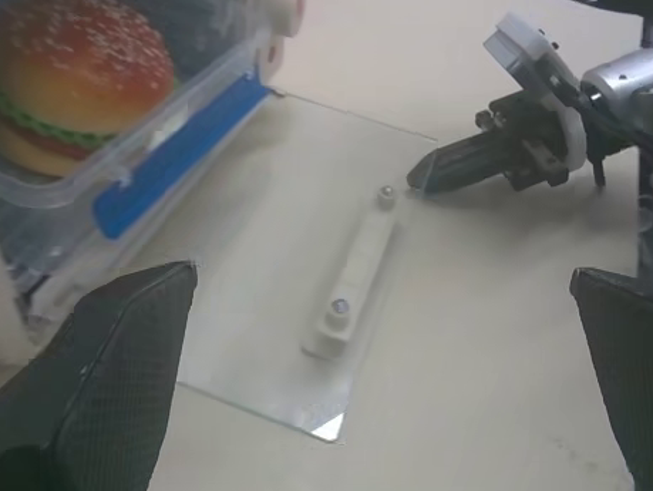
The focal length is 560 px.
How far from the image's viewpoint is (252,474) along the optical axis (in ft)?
0.79

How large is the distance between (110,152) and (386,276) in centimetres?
16.0

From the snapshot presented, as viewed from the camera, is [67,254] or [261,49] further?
[261,49]

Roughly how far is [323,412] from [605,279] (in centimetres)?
19.4

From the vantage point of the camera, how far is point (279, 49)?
408mm

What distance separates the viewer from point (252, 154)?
0.39 m

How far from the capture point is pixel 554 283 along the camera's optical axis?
1.087ft

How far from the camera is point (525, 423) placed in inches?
10.53

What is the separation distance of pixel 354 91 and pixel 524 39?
15.3 centimetres

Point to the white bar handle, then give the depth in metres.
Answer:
(350,276), 0.319 metres

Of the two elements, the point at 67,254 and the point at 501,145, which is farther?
the point at 501,145

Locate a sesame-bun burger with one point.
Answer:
[70,73]

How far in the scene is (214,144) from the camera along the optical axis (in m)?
0.31

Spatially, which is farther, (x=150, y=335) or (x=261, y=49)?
(x=261, y=49)

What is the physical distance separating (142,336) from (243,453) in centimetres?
18.8

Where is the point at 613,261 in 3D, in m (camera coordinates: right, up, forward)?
(0.183, -0.010, 0.348)

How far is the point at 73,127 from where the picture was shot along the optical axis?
0.26 m

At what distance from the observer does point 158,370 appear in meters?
0.08

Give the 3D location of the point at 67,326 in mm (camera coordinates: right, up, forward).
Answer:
(-33, -10, 72)
